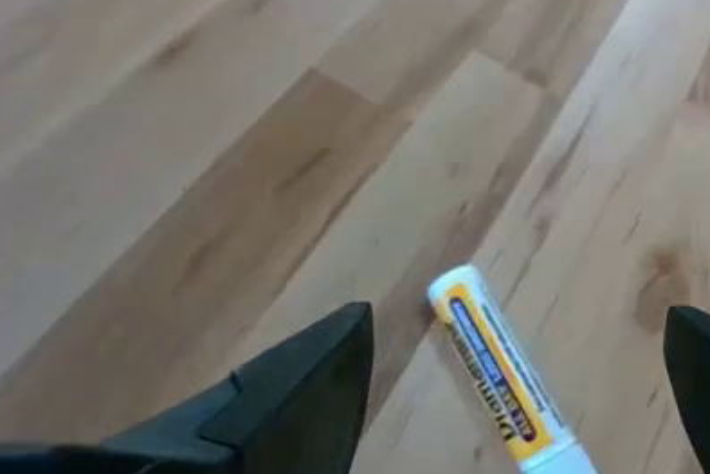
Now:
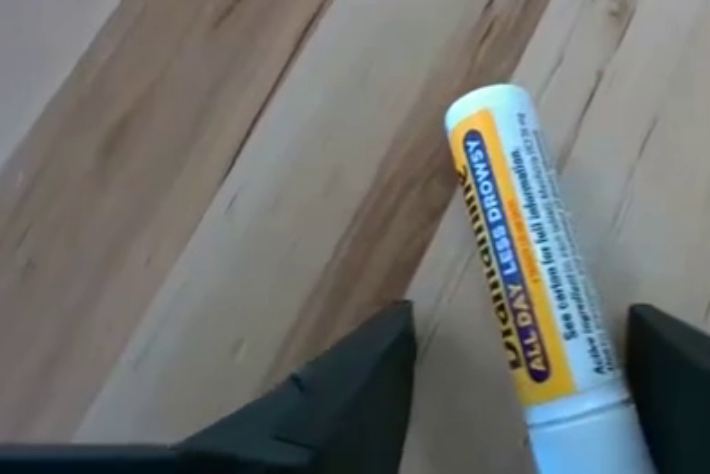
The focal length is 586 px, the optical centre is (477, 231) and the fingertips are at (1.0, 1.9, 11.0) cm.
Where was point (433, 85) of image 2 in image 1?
[421, 256]
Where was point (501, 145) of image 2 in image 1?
[475, 305]
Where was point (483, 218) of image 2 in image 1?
[472, 349]
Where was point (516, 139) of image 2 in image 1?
[482, 300]
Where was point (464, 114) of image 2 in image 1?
[448, 285]
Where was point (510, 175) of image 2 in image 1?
[486, 323]
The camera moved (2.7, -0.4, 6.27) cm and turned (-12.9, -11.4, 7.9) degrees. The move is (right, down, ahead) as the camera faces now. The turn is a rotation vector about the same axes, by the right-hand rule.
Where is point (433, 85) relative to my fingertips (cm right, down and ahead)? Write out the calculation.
Same point in image 1: (421, 256)
Lens distortion: small
Without the rotation = (421, 256) rotated by (12.9, 11.4, -7.9) degrees = (533, 122)
Shift in x = 533 - 433 = 100 px
Pixels from centre = 533 - 477 = 56 px
Depth = (focal length * move right - pixels from centre * move ahead) / shift = (586 * 2.7 - 56 * 6.27) / 100 = (1582.2 - 351.12) / 100 = 1231.08 / 100 = 12.3 cm
Right of the camera = (x - centre x) * depth / focal length = (433 - 477) * 12.3 / 586 = -0.9 cm
Down from the camera = (y - centre y) * depth / focal length = (85 - 231) * 12.3 / 586 = -3.1 cm
From the fingertips = (right, down, depth) - fingertips = (-0.9, -3.1, 12.3) - (1.0, 1.9, 11.0) = (-1.9, -5.0, 1.3) cm
Between the fingers? no
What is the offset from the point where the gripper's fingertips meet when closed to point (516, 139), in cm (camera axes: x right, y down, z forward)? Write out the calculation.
Same point in image 1: (482, 300)
Lens distortion: small
Without the rotation = (482, 300) rotated by (12.9, 11.4, -7.9) degrees = (601, 158)
Shift in x = 601 - 516 = 85 px
Pixels from centre = 601 - 477 = 124 px
Depth = (focal length * move right - pixels from centre * move ahead) / shift = (586 * 2.7 - 124 * 6.27) / 85 = (1582.2 - 777.48) / 85 = 804.72 / 85 = 9.5 cm
Right of the camera = (x - centre x) * depth / focal length = (516 - 477) * 9.5 / 586 = 0.6 cm
Down from the camera = (y - centre y) * depth / focal length = (139 - 231) * 9.5 / 586 = -1.5 cm
From the fingertips = (right, down, depth) - fingertips = (0.6, -1.5, 9.5) - (1.0, 1.9, 11.0) = (-0.4, -3.4, -1.5) cm
Between the fingers? no
